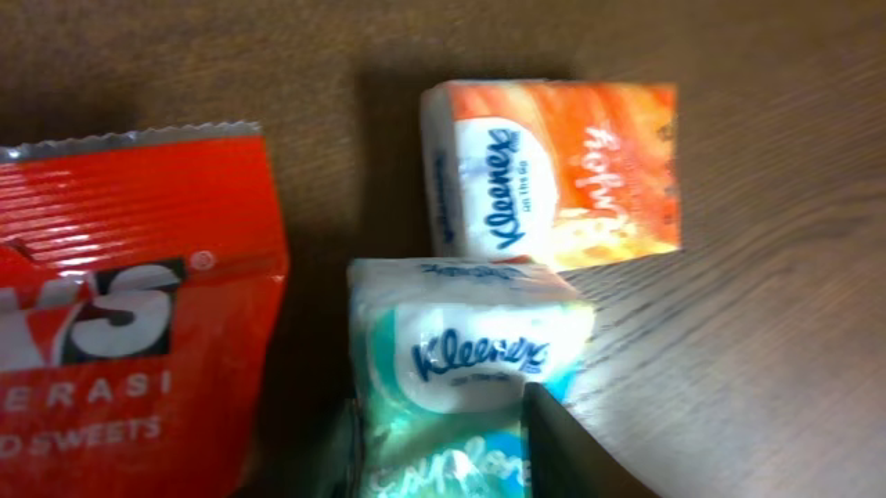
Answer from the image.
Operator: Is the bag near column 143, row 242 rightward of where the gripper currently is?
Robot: no
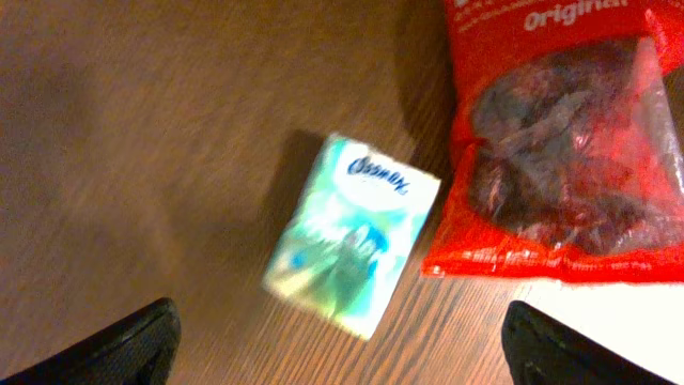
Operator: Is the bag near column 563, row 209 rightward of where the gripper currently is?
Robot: yes
